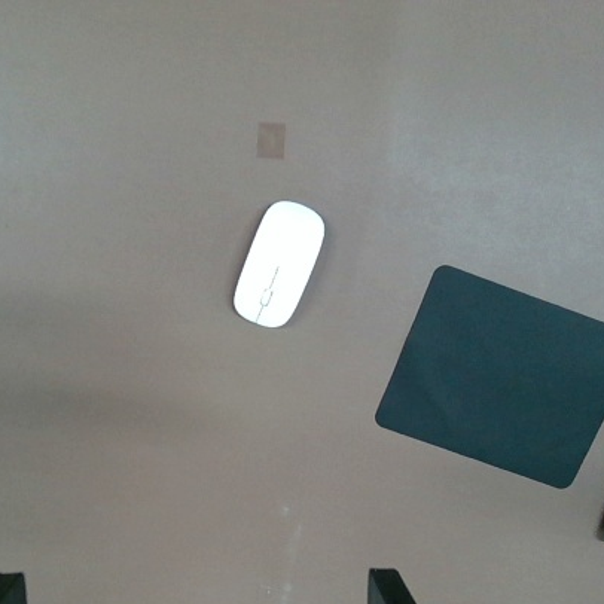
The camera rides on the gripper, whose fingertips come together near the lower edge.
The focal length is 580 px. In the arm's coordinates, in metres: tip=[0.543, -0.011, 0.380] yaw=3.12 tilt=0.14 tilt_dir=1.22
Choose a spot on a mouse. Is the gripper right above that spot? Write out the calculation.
Mouse: pixel (286, 244)
Spot straight below the gripper: (244, 339)
Error right in the picture ≈ 0.039 m
Error up in the picture ≈ 0.087 m
Picture right, in the arm's axes = (cos(yaw), sin(yaw)) = (cos(3.12), sin(3.12)) = (-1.000, 0.022)
Picture up, in the arm's axes = (-sin(yaw), cos(yaw)) = (-0.022, -1.000)
Move = error right * picture right + error up * picture up = 0.039 * (-1.000, 0.022) + 0.087 * (-0.022, -1.000) = (-0.041, -0.086) m
Target = tip + move = (0.543, -0.011) + (-0.041, -0.086) = (0.502, -0.097) m
Distance to move = sqrt((-0.041)^2 + (-0.086)^2) = 0.095 m
Lined up (within 0.02 m)? 0.095 >= 0.02, so no
